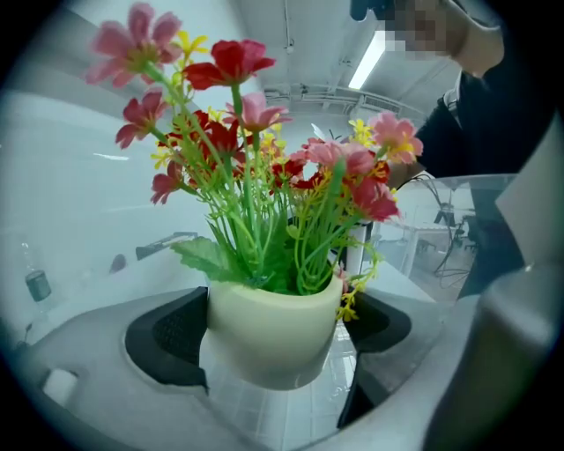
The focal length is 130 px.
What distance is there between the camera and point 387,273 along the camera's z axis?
1.250 ft

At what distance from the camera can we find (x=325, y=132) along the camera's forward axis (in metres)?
2.616

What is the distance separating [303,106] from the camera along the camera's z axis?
8.063 feet

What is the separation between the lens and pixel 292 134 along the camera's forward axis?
106.76 inches

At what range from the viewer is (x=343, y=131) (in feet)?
8.393

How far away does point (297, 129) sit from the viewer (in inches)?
105.28

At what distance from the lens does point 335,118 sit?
8.247 feet
